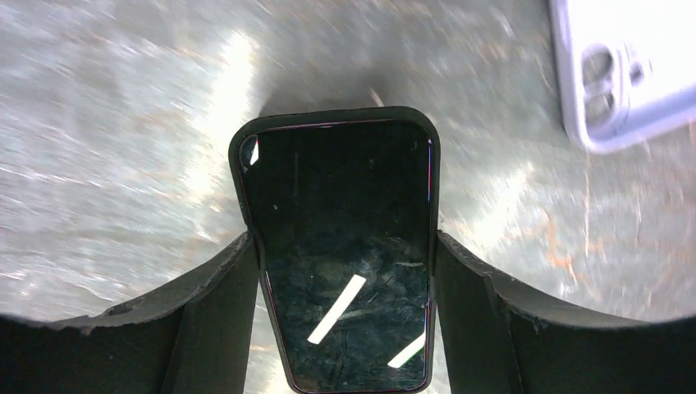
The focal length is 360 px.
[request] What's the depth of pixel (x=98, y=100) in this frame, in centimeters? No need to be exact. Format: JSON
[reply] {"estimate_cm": 14}
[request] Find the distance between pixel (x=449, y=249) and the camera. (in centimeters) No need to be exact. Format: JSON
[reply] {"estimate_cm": 12}
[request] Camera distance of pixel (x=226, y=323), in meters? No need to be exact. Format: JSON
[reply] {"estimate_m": 0.10}
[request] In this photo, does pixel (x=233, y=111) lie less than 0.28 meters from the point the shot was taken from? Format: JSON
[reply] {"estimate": true}
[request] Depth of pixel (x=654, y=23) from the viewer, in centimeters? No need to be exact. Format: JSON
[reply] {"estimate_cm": 14}
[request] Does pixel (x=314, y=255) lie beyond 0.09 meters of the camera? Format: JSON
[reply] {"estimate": true}
